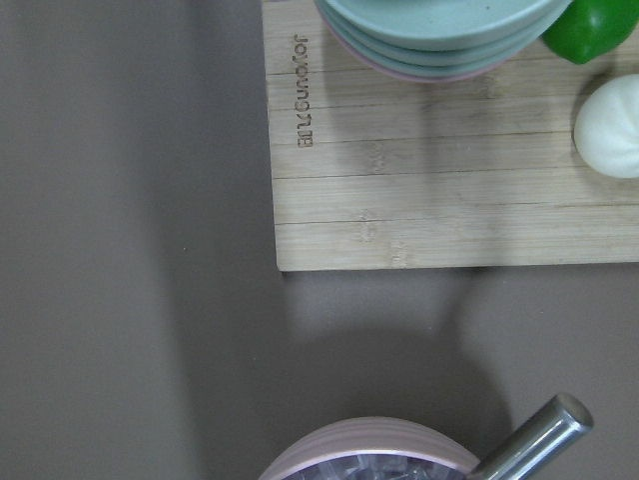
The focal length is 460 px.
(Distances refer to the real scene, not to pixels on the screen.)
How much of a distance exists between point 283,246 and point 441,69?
15.5 centimetres

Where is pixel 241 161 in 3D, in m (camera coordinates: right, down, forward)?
(-0.056, -0.054, 0.324)

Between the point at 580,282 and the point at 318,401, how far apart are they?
20.6cm

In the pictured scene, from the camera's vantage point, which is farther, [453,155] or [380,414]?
[380,414]

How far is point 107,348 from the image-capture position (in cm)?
35.5

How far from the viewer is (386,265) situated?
31.6cm

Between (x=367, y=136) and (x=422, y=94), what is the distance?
4.3cm

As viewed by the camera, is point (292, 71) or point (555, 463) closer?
point (292, 71)

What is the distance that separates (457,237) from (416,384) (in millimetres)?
115

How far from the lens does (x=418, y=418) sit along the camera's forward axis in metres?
0.345

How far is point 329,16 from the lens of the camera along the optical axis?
220 mm

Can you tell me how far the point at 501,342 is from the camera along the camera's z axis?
331 millimetres

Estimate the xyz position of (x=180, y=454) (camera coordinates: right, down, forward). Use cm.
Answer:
(-11.1, 17.0, 36.4)

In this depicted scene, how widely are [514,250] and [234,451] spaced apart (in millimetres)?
258

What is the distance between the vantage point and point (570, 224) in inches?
11.91

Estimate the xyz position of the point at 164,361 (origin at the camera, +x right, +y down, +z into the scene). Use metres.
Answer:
(-0.120, 0.094, 0.353)

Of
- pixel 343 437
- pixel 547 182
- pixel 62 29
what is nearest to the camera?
pixel 343 437

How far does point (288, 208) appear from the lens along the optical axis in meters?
0.315

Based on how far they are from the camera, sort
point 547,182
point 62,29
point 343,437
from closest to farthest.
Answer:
point 343,437
point 547,182
point 62,29

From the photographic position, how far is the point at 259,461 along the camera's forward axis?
0.360m

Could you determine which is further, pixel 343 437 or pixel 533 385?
pixel 533 385

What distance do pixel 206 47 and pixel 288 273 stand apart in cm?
16.6

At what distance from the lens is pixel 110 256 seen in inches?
13.51
